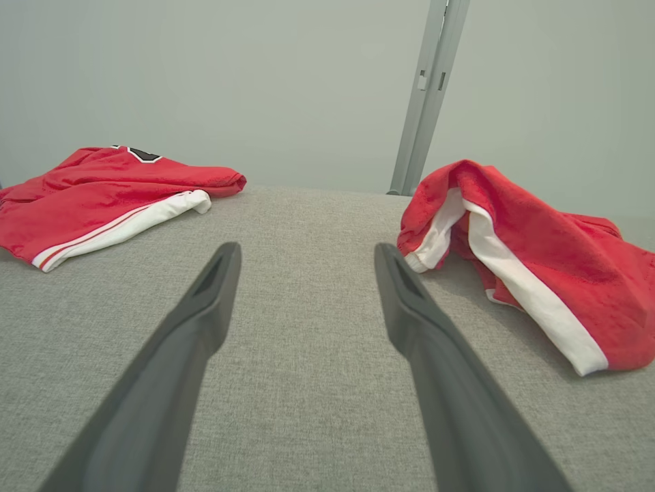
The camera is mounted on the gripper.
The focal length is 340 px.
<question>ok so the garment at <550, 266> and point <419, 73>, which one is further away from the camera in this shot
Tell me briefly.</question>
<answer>Of the pair the garment at <550, 266> and point <419, 73>, the one farther out is point <419, 73>.</answer>
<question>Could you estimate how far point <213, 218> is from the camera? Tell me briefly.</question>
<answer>From the viewpoint of this photo, point <213, 218> is 353 mm away.</answer>
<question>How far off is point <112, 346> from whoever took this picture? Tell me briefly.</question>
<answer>The camera is separated from point <112, 346> by 211 mm.</answer>
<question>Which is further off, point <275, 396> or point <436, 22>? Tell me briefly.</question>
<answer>Depth comparison of point <275, 396> and point <436, 22>: the farther is point <436, 22>.</answer>
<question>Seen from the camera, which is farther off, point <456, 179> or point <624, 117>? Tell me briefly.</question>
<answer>Comparing point <624, 117> and point <456, 179>, the more distant object is point <624, 117>.</answer>
